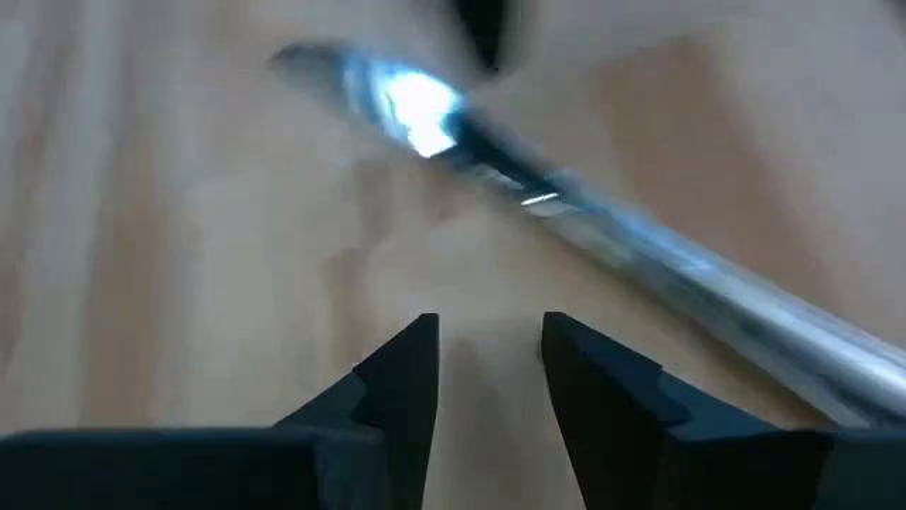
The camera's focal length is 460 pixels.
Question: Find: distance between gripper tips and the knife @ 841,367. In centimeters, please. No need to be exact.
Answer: 7 cm

